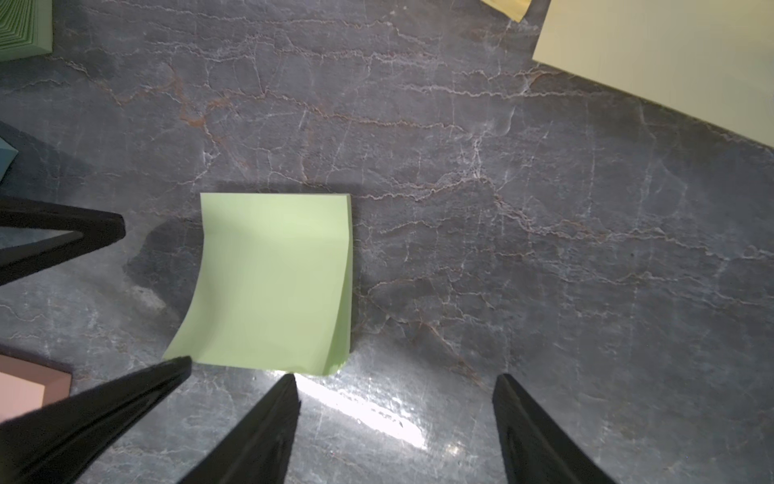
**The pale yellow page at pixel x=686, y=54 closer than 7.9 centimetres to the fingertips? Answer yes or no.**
No.

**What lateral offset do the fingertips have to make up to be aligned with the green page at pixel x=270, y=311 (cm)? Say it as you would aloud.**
Left six centimetres.

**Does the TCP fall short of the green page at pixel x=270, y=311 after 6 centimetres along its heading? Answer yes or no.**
No.

